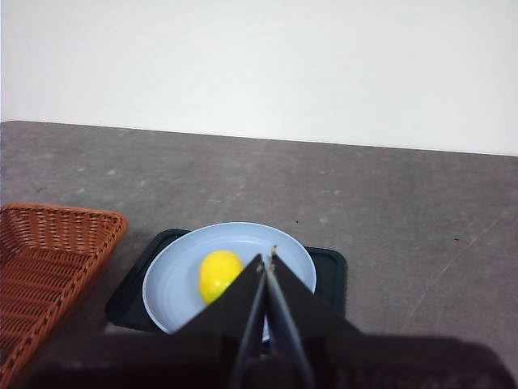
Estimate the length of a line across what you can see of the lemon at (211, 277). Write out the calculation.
True size ≈ 5.6 cm
Edges: (199, 292), (233, 252)
Apparent size = √((233 − 199)² + (292 − 252)²) = 52 px
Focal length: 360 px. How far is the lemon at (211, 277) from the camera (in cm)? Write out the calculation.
Distance = focal length × true size ÷ apparent size = 360 × 5.6 ÷ 52 = 38.8 cm
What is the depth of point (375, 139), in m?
0.775
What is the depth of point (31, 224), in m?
0.489
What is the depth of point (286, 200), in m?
0.613
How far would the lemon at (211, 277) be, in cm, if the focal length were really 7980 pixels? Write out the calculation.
Distance = focal length × true size ÷ apparent size = 7980 × 5.6 ÷ 52 = 859.4 cm
